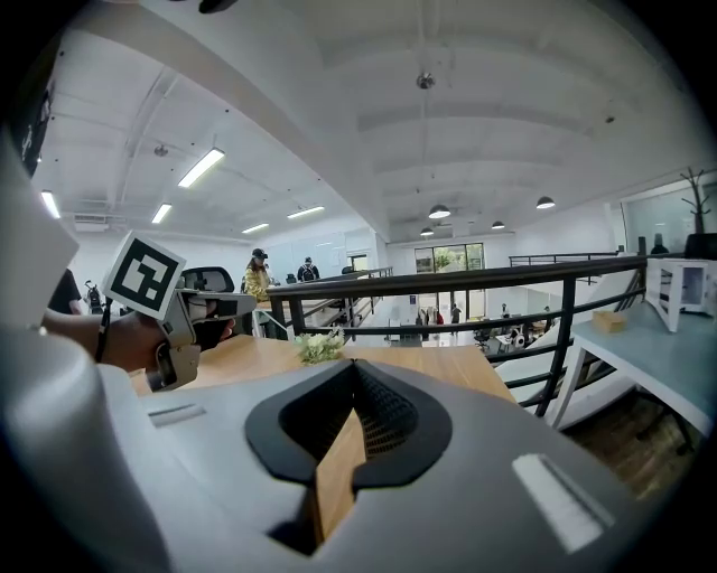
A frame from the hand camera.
Work out how far the surface at 476,210 is from the camera's viewpoint. (Unit: metres) Approximately 5.56 metres.
Find the flowers. Give the pixel, then the depth in metres. If something is missing from the image, reply 'n/a'. 319,347, 0.55 metres
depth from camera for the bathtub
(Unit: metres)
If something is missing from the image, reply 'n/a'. n/a
The black railing at pixel 448,285 — depth (metres)? If something is missing from the image, reply 'n/a'. The black railing at pixel 448,285 sits about 0.64 metres away.
